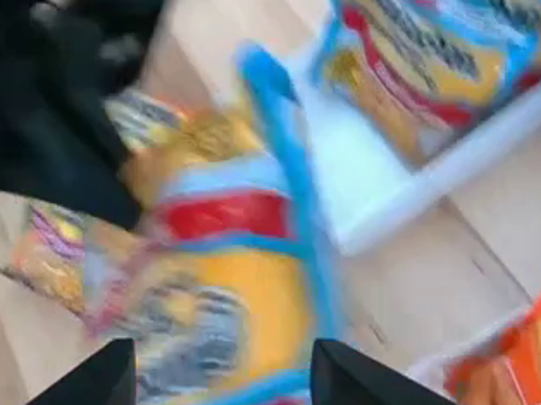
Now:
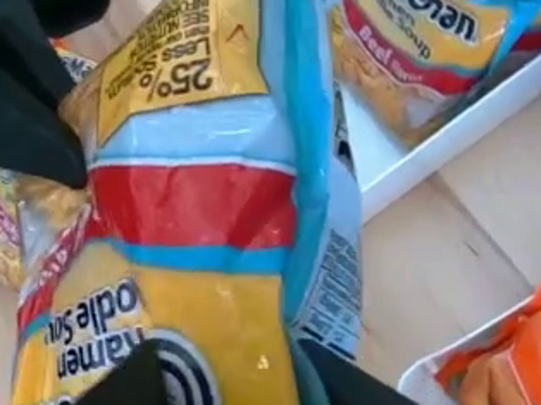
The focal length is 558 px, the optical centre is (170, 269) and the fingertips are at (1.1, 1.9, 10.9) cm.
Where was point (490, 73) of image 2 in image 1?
[491, 107]
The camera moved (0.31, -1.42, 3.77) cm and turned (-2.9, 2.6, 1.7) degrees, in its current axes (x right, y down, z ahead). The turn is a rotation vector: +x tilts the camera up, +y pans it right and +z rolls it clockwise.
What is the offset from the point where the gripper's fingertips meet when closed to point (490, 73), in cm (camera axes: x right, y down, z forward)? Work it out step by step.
In image 1: (491, 107)
Lens distortion: small
Corrected for the turn = (491, 107) rotated by (2.9, -2.6, -1.7) degrees = (458, 71)
Disparity in x = 458 - 490 = -32 px
Pixels from centre = 458 - 170 = 288 px
Depth = (focal length × move right - pixels from centre × move ahead) / disparity = (558 × 0.31 - 288 × 3.77) / (-32) = (172.98 - 1085.76) / (-32) = -912.78 / (-32) = 28.5 cm
Right of the camera ≈ 16.5 cm
Down from the camera ≈ -10.1 cm
From the fingertips = (right, down, depth) - fingertips = (16.5, -10.1, 28.5) - (1.1, 1.9, 10.9) = (15.4, -12.0, 17.6) cm
Between the fingers? no
